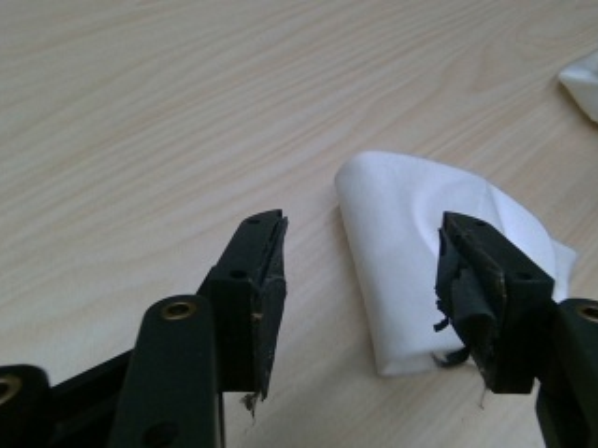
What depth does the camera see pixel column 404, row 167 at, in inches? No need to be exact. Roughly 6 in.
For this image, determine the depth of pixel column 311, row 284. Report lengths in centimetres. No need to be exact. Estimated at 16 cm.
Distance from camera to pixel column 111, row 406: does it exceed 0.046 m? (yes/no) Yes.
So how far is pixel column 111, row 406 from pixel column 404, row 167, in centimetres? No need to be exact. Best guess: 13 cm.
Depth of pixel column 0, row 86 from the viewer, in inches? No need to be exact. Looks like 9 in.
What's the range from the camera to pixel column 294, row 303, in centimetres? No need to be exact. Estimated at 16 cm.
